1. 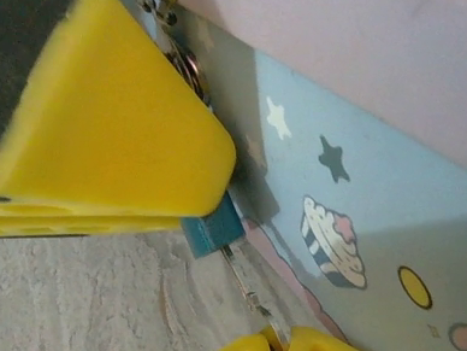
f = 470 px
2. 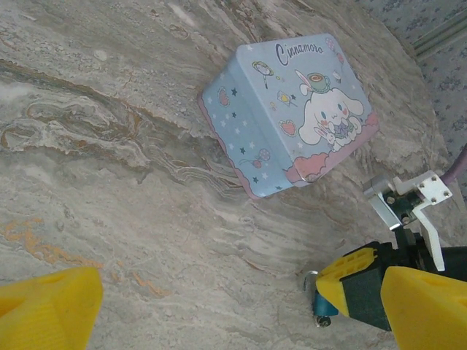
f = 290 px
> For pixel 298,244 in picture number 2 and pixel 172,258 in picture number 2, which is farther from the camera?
Seen from the camera, of pixel 298,244 in picture number 2 and pixel 172,258 in picture number 2 the further one is pixel 298,244 in picture number 2.
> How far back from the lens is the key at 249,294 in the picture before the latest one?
The key at 249,294 in the picture before the latest one sits 0.163m from the camera.
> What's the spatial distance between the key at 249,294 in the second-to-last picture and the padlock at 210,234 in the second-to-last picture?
The distance from the key at 249,294 in the second-to-last picture to the padlock at 210,234 in the second-to-last picture is 0.078m.
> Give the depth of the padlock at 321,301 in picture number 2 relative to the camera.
The camera is separated from the padlock at 321,301 in picture number 2 by 0.285m.
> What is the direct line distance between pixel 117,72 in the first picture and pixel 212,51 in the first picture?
Measured point to point, pixel 117,72 in the first picture and pixel 212,51 in the first picture are 0.019m apart.
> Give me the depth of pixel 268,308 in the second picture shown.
Measured from the camera, pixel 268,308 in the second picture shown is 0.265m away.
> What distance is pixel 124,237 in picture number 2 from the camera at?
Pixel 124,237 in picture number 2 lies at roughly 0.212m from the camera.
